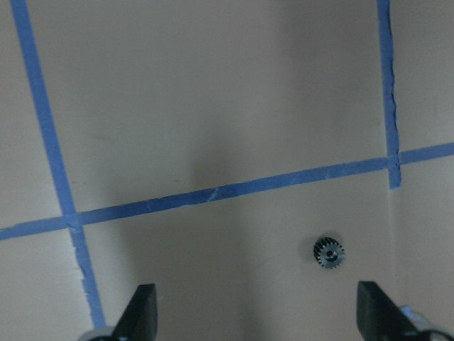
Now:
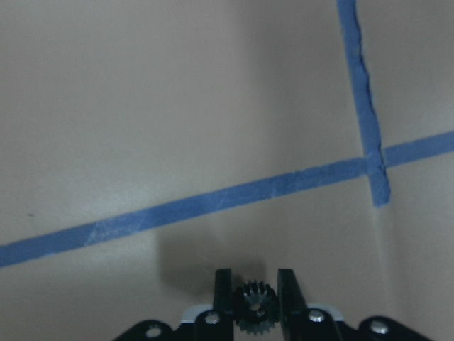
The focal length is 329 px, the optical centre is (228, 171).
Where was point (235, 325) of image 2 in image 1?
on the gripper
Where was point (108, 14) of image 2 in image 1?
[235, 58]
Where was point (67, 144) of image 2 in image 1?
[203, 138]
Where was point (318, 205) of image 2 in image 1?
[354, 186]
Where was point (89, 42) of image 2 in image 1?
[222, 75]
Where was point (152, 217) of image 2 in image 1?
[250, 186]
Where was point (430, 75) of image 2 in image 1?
[435, 107]
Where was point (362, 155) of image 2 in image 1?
[385, 156]
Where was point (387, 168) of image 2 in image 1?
[401, 165]
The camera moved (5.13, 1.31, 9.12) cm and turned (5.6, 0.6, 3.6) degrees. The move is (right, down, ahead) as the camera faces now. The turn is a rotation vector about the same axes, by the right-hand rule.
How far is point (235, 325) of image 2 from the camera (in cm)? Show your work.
In image 1: it moves with the camera, so can't triangulate
Depth ≈ 10.9 cm
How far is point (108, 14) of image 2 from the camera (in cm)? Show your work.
In image 1: (235, 58)
Lens distortion: small
Without the rotation = (235, 58) rotated by (-5.6, -0.6, -3.6) degrees = (225, 93)
Shift in x = 225 − 108 = 117 px
Pixels from centre = 225 − 228 = -3 px
Depth = (focal length × move right − pixels from centre × move ahead) / shift = (329 × 5.13 − (-3) × 9.12) / 117 = (1687.77 − (-27.36)) / 117 = 1715.13 / 117 = 14.7 cm
